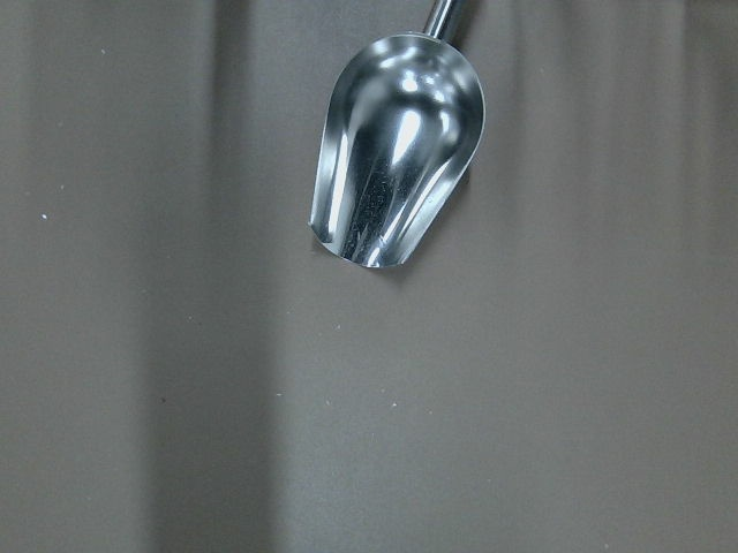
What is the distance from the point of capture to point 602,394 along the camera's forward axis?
1.262 ft

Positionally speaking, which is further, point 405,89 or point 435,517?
point 435,517

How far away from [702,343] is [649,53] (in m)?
0.214

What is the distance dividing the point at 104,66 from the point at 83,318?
175 millimetres

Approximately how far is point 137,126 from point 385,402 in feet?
0.852

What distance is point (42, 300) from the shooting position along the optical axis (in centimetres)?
36.7

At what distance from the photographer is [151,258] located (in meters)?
0.370

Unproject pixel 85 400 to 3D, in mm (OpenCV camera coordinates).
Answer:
(-197, 88, 370)

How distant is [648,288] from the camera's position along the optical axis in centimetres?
38.5

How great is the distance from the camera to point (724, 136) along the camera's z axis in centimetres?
38.5

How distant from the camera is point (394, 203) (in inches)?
13.89

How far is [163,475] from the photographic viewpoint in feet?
1.223

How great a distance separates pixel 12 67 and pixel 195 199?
0.506 feet

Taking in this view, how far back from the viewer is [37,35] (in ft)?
1.195

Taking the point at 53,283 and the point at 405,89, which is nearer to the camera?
the point at 405,89

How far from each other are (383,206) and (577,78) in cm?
17.0

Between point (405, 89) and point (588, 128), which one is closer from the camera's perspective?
point (405, 89)

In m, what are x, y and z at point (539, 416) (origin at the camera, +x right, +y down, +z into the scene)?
(0.122, 0.102, 0.383)

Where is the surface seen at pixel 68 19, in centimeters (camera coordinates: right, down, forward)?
(-20.7, -17.6, 36.5)

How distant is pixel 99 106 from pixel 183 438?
0.238 m

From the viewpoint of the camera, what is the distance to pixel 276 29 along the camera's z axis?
0.371 meters
